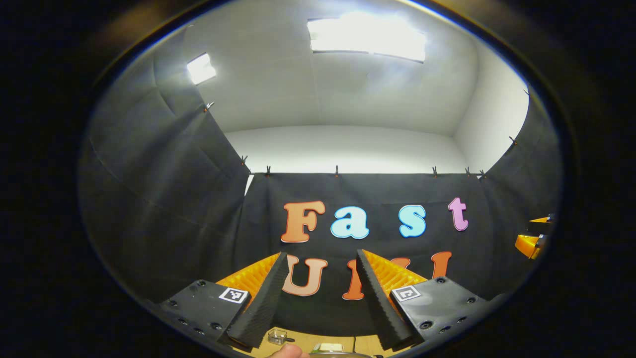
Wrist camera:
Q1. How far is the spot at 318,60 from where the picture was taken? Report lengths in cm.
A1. Maybe 66.8 cm.

